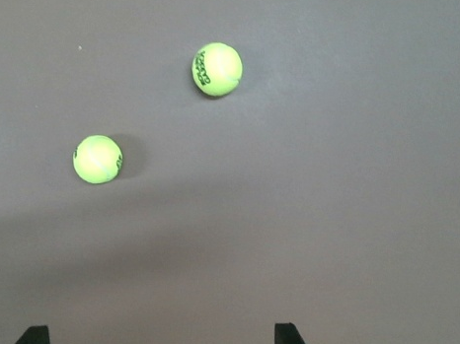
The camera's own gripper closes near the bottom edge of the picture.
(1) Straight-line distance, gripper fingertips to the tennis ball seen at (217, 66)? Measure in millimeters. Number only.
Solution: 401
